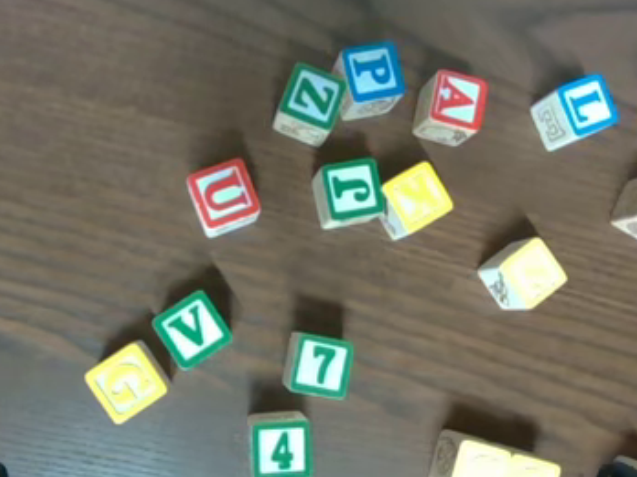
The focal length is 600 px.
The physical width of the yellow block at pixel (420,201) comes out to 3.4 centimeters.
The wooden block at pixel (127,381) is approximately 3.4 centimeters in width.
